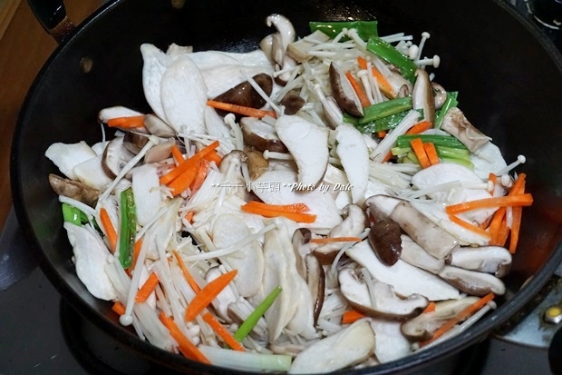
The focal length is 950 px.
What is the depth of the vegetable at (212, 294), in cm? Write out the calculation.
Edge pixels: (185, 319), (236, 270)
Physical size ≈ 4.3 cm
Size in pixels = √((236 − 185)² + (319 − 270)²) = 71 px
Depth = focal length × physical size / size in pixels = 950 × 4.3 / 71 = 57.5 cm
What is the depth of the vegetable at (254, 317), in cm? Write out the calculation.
Edge pixels: (279, 286), (236, 340)
Physical size ≈ 4.0 cm
Size in pixels = √((279 − 236)² + (340 − 286)²) = 69 px
Depth = focal length × physical size / size in pixels = 950 × 4.0 / 69 = 55.1 cm
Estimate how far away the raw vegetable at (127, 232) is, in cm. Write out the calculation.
Edge pixels: (128, 187), (126, 269)
Physical size ≈ 5.2 cm
Size in pixels = √((128 − 126)² + (269 − 187)²) = 82 px
Depth = focal length × physical size / size in pixels = 950 × 5.2 / 82 = 60.2 cm
